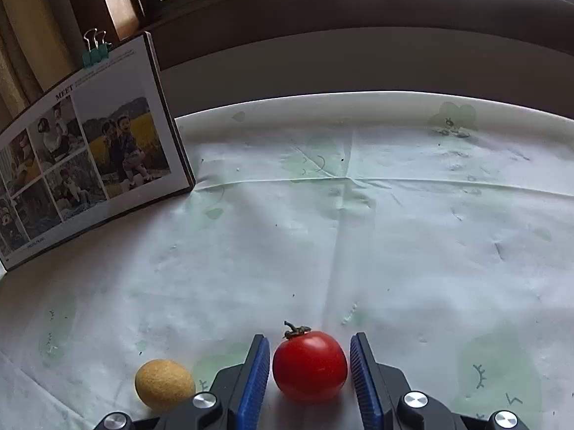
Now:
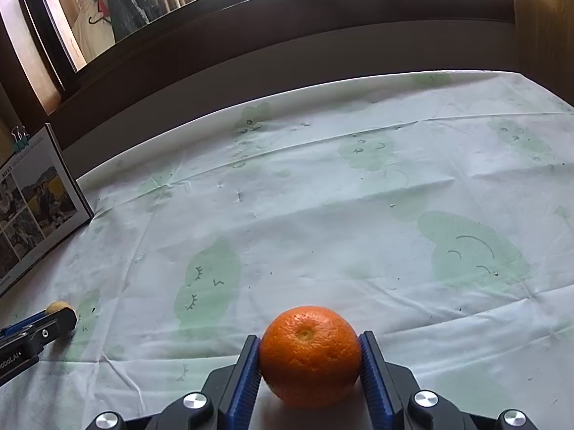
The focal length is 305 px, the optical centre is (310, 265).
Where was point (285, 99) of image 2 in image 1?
[492, 110]
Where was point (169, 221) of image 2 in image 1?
[386, 253]
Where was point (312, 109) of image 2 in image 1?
[522, 137]
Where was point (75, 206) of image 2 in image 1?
[168, 164]
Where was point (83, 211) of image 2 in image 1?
[181, 174]
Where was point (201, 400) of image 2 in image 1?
on the gripper
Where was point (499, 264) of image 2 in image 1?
out of view
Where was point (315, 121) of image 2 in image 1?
[536, 158]
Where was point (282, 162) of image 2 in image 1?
[531, 211]
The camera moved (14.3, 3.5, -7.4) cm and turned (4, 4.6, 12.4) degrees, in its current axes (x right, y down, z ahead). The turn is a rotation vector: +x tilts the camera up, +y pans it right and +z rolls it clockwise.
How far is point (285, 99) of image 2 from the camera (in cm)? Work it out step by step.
Match in image 1: (492, 110)
Lens distortion: too large to triangulate
Depth ≈ 30.9 cm
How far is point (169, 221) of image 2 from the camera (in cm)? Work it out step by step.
Match in image 1: (386, 253)
Lens distortion: too large to triangulate
Depth ≈ 23.4 cm
